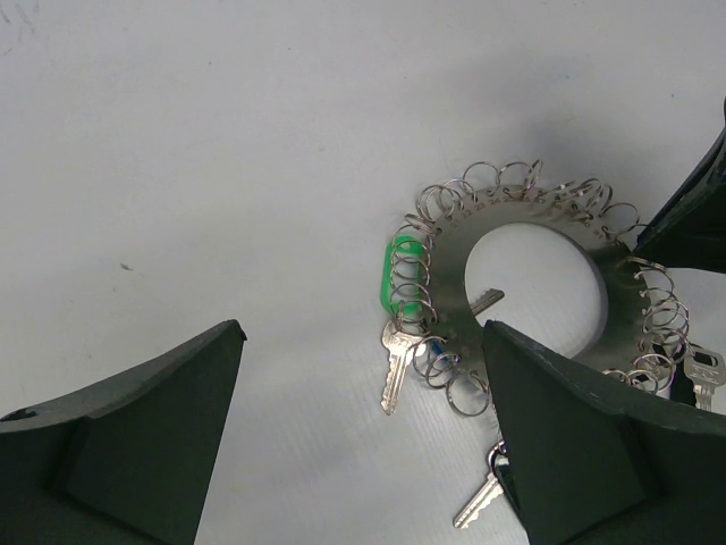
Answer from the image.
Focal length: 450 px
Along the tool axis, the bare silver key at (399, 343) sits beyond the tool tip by 4.3 cm.
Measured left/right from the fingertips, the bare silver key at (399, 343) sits 2.0 cm right.
